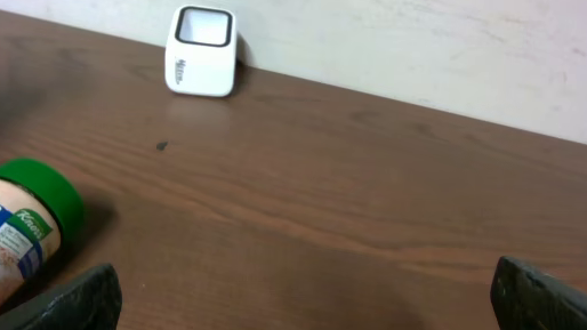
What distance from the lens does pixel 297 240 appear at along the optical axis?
12.32 inches

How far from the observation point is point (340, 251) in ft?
1.01

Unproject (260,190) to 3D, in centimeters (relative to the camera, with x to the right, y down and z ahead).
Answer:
(-3.1, 2.4, 35.7)

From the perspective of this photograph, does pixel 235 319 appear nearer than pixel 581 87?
Yes

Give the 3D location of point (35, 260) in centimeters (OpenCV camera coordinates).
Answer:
(-15.6, 5.8, 22.6)

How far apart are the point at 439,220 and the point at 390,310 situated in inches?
4.90

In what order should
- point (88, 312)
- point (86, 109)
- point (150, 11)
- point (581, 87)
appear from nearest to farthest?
point (88, 312), point (86, 109), point (581, 87), point (150, 11)

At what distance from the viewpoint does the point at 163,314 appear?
0.24 meters

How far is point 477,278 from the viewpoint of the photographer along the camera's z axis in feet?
1.01

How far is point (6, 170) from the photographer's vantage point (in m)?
0.23

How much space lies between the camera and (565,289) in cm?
7.3

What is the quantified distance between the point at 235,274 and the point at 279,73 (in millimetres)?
390

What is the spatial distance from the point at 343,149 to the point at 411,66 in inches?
8.04

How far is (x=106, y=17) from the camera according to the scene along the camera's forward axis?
2.003 feet

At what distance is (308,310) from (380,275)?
0.226ft

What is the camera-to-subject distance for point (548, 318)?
0.07m

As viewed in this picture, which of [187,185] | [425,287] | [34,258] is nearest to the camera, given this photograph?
[34,258]

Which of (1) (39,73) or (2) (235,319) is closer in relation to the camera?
(2) (235,319)

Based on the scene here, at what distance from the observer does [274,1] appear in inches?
21.21

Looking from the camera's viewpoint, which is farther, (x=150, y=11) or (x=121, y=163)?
(x=150, y=11)

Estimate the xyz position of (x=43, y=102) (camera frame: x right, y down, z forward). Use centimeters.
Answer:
(-28.7, -7.2, 42.6)

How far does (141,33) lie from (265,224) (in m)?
0.46

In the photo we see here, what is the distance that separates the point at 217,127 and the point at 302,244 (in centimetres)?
19.6
